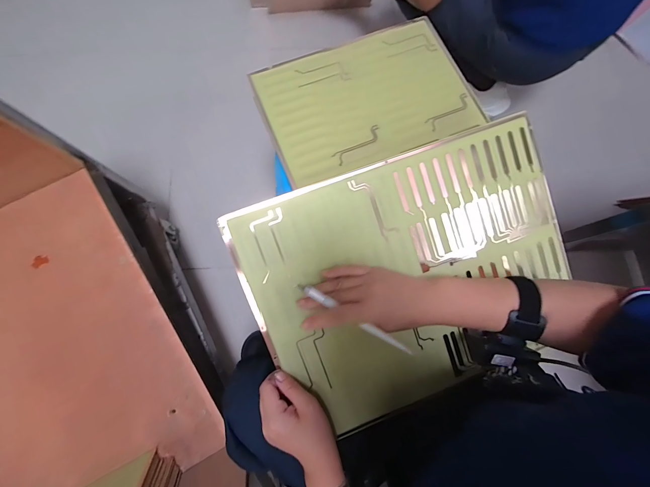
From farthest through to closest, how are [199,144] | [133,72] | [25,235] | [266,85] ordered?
1. [133,72]
2. [199,144]
3. [25,235]
4. [266,85]

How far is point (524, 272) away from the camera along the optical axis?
40.7 cm

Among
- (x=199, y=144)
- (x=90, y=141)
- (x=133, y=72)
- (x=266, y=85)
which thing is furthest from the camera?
(x=133, y=72)

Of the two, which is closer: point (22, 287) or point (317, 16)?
point (22, 287)

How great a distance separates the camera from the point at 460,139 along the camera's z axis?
15.11 inches

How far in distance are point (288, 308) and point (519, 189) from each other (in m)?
0.352

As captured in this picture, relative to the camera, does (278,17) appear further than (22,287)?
Yes

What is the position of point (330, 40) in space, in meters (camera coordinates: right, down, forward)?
(0.020, -0.786, 1.121)

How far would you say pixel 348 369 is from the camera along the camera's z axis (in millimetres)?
385

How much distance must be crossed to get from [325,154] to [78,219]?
1.495ft

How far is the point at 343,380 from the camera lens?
1.263ft

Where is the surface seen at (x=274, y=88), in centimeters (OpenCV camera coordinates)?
(-8.0, -24.7, 46.1)

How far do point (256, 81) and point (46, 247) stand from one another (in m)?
0.466

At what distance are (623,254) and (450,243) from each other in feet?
2.510

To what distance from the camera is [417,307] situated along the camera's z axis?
324mm

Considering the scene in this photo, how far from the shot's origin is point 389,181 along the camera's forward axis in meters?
0.369

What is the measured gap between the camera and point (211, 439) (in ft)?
1.749

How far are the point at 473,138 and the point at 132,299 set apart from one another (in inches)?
24.09

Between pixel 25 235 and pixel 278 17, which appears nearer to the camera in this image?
pixel 25 235

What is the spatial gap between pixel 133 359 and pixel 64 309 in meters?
0.149

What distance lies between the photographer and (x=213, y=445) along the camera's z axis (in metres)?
0.534

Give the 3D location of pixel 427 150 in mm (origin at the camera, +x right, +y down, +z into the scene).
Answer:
(135, -122, 380)

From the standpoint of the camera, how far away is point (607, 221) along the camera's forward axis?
33.71 inches
